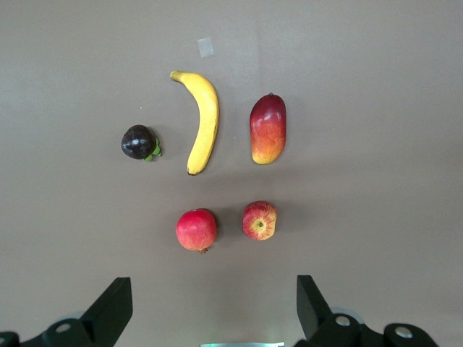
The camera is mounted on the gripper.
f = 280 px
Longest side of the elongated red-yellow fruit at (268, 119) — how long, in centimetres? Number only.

11.8

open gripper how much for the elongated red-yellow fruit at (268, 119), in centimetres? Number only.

6.0

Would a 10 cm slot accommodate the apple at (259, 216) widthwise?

Yes.

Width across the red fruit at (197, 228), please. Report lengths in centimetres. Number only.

7.5

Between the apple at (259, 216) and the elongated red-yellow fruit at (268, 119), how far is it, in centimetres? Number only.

17.2

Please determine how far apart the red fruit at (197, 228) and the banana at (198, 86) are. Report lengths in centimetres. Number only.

25.3

